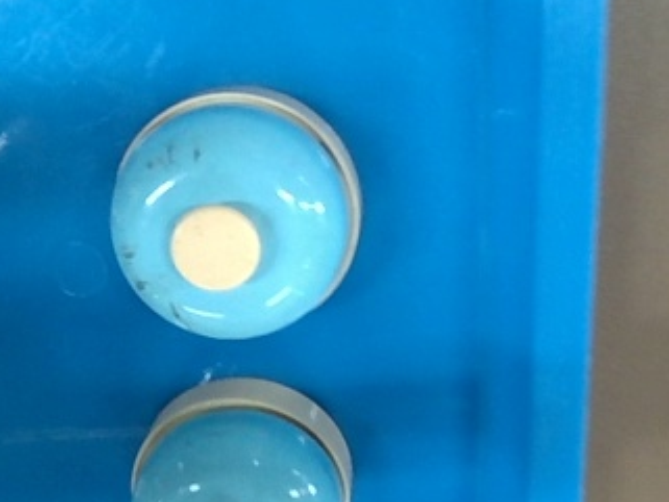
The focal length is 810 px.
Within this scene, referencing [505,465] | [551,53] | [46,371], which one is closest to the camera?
[551,53]

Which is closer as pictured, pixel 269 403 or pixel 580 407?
pixel 580 407

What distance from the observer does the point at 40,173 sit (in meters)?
0.225

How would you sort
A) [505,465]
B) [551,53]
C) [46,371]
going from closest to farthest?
[551,53] < [505,465] < [46,371]

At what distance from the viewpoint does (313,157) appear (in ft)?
0.634

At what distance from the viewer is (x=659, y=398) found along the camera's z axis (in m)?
0.235

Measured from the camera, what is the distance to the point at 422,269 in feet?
0.739

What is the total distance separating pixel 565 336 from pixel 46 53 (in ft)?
0.500

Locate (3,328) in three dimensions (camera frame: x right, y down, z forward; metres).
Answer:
(-0.096, 0.022, 0.240)

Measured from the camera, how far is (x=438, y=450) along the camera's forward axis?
0.241 metres

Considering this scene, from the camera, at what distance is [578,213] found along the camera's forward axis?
0.188m

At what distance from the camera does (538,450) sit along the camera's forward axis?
0.679 ft

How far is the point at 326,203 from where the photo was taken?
0.193 meters

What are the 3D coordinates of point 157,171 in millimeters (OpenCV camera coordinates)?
(-41, -18, 188)

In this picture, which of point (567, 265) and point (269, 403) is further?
point (269, 403)

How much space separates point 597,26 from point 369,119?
0.211 feet

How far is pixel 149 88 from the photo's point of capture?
0.217m

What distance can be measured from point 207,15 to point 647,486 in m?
0.189

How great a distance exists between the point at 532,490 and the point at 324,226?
9.0cm

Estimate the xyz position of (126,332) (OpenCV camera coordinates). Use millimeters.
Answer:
(-60, 24, 238)

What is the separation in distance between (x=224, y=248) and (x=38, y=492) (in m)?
0.124

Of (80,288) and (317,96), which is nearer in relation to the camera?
(317,96)
